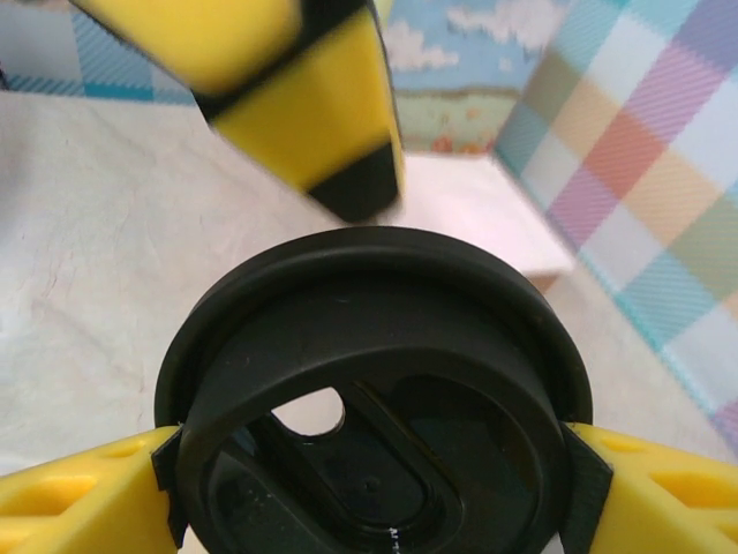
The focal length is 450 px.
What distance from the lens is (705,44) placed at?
0.501 metres

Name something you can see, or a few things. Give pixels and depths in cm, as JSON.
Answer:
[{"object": "lid", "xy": [369, 346], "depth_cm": 6.5}]

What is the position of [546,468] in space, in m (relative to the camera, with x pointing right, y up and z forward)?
(0.032, -0.034, 0.080)

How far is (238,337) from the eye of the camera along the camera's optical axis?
81 millimetres

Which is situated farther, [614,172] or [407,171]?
[614,172]

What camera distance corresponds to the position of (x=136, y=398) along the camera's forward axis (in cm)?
34.3

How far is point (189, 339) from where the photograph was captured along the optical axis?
8.4 centimetres

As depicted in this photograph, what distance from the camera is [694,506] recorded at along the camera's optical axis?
68 millimetres

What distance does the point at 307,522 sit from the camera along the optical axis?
8.4 cm

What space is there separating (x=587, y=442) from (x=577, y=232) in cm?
66.0

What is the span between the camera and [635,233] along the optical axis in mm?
586

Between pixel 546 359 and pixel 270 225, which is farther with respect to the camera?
pixel 270 225

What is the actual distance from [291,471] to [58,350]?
351 millimetres

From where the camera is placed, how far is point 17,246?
1.324ft

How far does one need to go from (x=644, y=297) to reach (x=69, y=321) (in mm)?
640

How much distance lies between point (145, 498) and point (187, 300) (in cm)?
36.2

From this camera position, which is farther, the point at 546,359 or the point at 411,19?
the point at 411,19

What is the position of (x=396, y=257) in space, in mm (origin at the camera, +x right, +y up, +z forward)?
(5, 3, 76)
